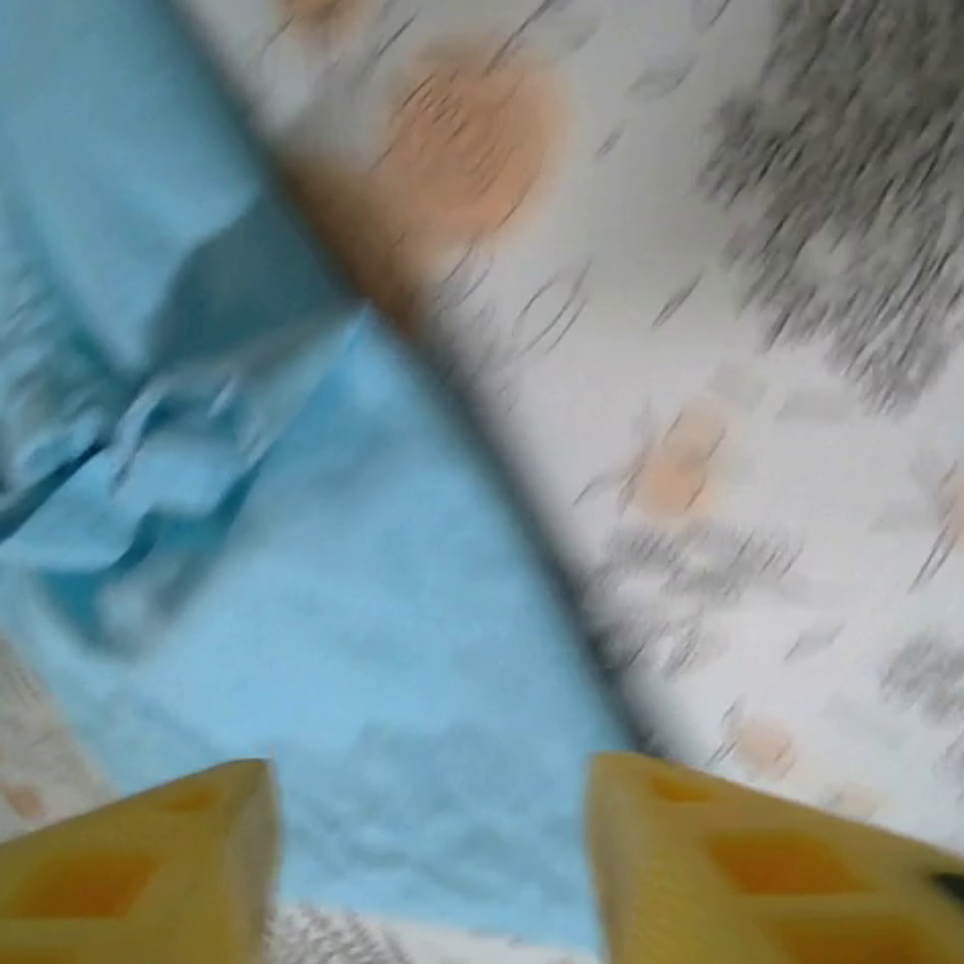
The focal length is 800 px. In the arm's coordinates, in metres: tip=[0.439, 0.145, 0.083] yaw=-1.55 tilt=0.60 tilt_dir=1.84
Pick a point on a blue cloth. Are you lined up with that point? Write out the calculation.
Blue cloth: at (241, 534)
Going straight down, the gripper lands at: (649, 494)
Error right in the image ≈ -0.092 m
Error up in the image ≈ -0.033 m
Image right, in the arm's axes = (cos(yaw), sin(yaw)) = (cos(-1.55), sin(-1.55)) = (0.021, -1.000)
Image up, in the arm's axes = (-sin(yaw), cos(yaw)) = (1.000, 0.021)
Move = error right * image right + error up * image up = -0.092 * (0.021, -1.000) + (-0.033) * (1.000, 0.021) = (-0.035, 0.091) m
New position = tip + move = (0.439, 0.145) + (-0.035, 0.091) = (0.404, 0.236) m
Length of the move = sqrt((-0.035)^2 + 0.091^2) = 0.097 m
Lined up (within 0.02 m)? 0.097 >= 0.02, so no
